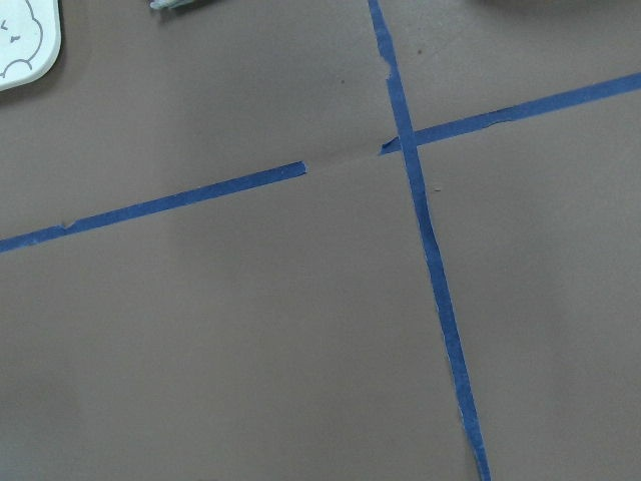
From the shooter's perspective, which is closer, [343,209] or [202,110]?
[343,209]

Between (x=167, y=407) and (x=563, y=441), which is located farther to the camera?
(x=167, y=407)

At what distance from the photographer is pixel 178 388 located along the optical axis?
13.12 inches

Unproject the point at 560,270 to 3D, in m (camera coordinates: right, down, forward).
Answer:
(0.149, 0.019, 0.289)

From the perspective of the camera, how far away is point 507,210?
11.68 inches

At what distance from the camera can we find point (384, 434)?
0.303 m

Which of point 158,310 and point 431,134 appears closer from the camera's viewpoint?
point 431,134

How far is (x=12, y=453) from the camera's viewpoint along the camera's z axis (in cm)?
35.6

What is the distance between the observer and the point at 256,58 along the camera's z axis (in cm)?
33.7

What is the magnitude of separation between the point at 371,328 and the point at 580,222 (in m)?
0.147

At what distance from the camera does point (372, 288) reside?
0.311 m

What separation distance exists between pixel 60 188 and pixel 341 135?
224 millimetres

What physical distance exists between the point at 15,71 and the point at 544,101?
0.400m

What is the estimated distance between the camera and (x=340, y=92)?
323 mm

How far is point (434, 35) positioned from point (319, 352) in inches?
8.97

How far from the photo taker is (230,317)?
1.079 ft

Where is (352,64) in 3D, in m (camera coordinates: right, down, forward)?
(0.021, -0.121, 0.322)

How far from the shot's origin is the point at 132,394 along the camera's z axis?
0.340m

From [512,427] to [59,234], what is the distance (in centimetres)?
35.1

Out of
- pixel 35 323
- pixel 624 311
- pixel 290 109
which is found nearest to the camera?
pixel 624 311

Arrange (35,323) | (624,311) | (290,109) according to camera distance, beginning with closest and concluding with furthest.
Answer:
(624,311)
(290,109)
(35,323)

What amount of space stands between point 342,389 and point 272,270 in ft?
0.307

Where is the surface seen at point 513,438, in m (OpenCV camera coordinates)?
(0.119, 0.124, 0.288)
